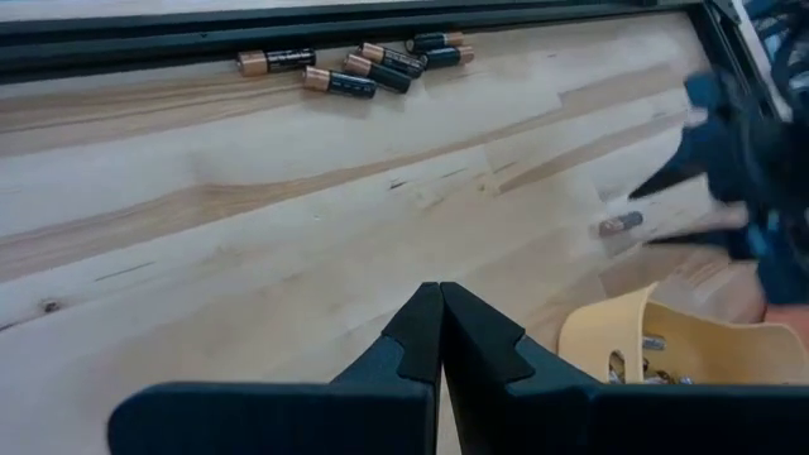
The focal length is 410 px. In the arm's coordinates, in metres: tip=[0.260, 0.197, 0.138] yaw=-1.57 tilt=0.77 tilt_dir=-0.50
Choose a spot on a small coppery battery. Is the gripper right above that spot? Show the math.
Small coppery battery: pixel (321, 80)
Spot straight below the gripper: (319, 333)
Offset right in the image: about -0.013 m
Offset up in the image: about 0.160 m
Image right, in the arm's axes = (cos(yaw), sin(yaw)) = (cos(-1.57), sin(-1.57)) = (0.001, -1.000)
Image up, in the arm's axes = (-sin(yaw), cos(yaw)) = (1.000, 0.001)
Move = offset right * image right + offset up * image up = -0.013 * (0.001, -1.000) + 0.160 * (1.000, 0.001) = (0.160, 0.013) m
Goal = tip + move = (0.260, 0.197) + (0.160, 0.013) = (0.420, 0.210) m
Distance to move = sqrt(0.160^2 + 0.013^2) = 0.161 m
Lined up (within 0.02 m)? 0.161 >= 0.02, so no
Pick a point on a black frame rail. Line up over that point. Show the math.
Black frame rail: pixel (66, 48)
Spot straight below the gripper: (319, 333)
Offset right in the image: about -0.143 m
Offset up in the image: about 0.135 m
Image right, in the arm's axes = (cos(yaw), sin(yaw)) = (cos(-1.57), sin(-1.57)) = (0.001, -1.000)
Image up, in the arm's axes = (-sin(yaw), cos(yaw)) = (1.000, 0.001)
Move = offset right * image right + offset up * image up = -0.143 * (0.001, -1.000) + 0.135 * (1.000, 0.001) = (0.135, 0.143) m
Goal = tip + move = (0.260, 0.197) + (0.135, 0.143) = (0.395, 0.340) m
Distance to move = sqrt(0.135^2 + 0.143^2) = 0.197 m
Lined up before the move (within 0.02 m)? 0.197 >= 0.02, so no
